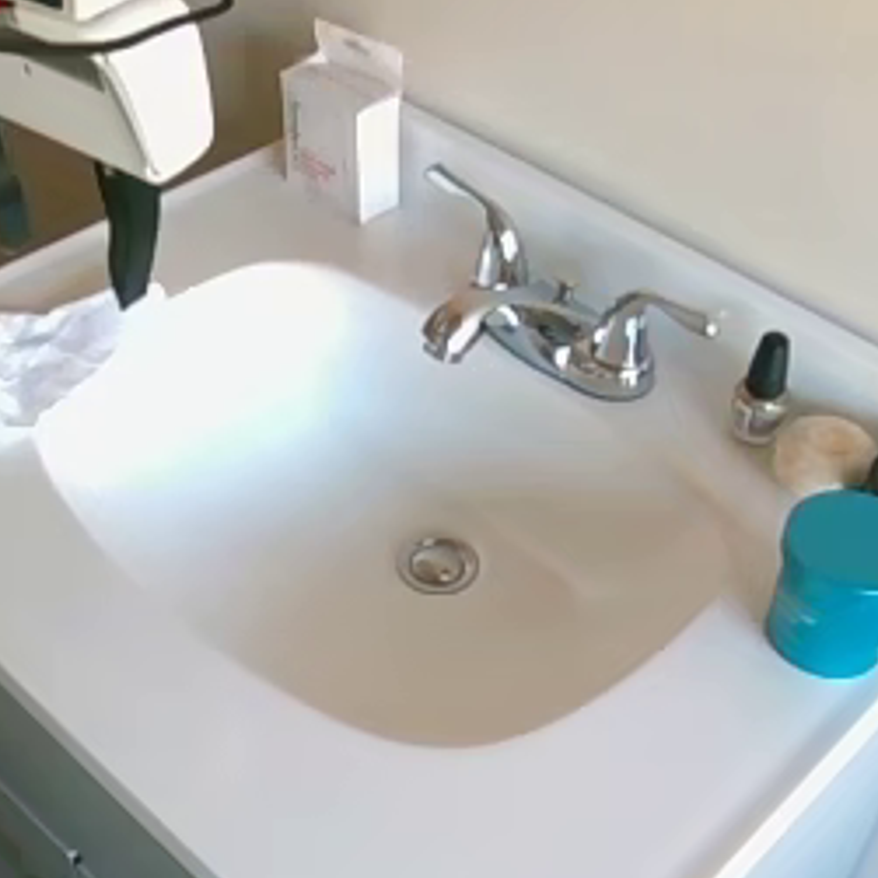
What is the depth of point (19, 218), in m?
0.736
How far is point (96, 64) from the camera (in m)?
0.591
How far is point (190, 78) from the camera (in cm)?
59.7
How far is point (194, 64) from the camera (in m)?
0.596
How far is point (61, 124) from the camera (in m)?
0.627
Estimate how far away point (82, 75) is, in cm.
59.9
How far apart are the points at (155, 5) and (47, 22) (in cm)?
4.6
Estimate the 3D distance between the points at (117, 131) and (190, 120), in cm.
3.3
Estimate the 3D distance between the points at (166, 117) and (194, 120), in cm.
1.8
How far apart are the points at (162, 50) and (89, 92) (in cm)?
4.4
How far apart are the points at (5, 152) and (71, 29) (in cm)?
15.8
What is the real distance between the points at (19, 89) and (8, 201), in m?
0.105
